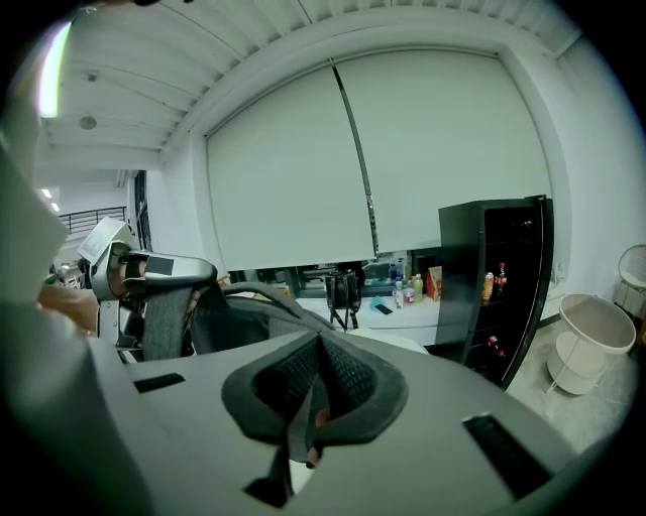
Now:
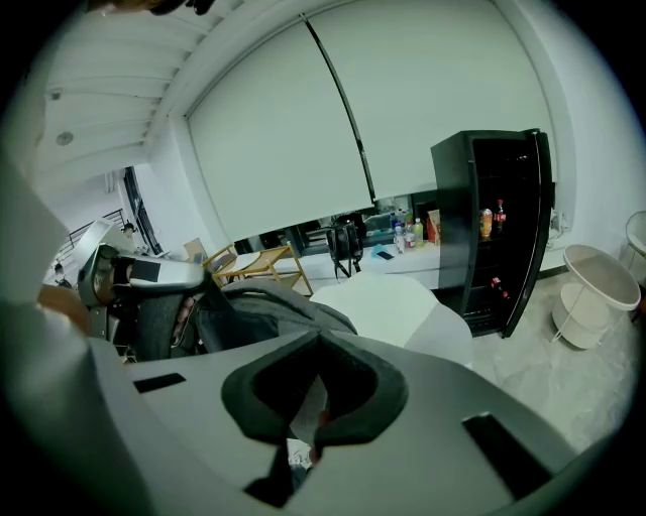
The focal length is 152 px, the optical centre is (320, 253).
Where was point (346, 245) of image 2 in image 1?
[345, 295]
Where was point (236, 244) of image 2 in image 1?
[231, 274]
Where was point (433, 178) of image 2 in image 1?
[438, 236]
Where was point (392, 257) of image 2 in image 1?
[390, 311]
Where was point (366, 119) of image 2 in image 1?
[378, 173]
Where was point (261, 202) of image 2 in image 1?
[264, 237]
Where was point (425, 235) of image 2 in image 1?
[424, 290]
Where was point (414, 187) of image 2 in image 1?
[418, 244]
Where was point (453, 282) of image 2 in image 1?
[452, 338]
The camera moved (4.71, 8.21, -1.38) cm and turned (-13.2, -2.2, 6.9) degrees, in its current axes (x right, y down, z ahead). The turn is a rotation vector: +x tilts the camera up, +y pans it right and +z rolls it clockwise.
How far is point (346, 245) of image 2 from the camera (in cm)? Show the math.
Match in image 1: (345, 295)
Lens distortion: small
Without the rotation = (345, 295) rotated by (13.2, 2.2, -6.9) degrees = (353, 256)
Parallax in y = 256 - 245 = 11 px
Pixels from centre = 256 - 253 = 3 px
Depth = (focal length * move down - pixels from centre * move ahead) / parallax = (152 * 8.21 - 3 * (-1.38)) / 11 = (1247.92 - (-4.14)) / 11 = 1252.06 / 11 = 113.8 cm
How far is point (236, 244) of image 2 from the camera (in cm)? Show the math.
Match in image 1: (231, 274)
Lens distortion: too large to triangulate
Estimated depth ~ 190.9 cm
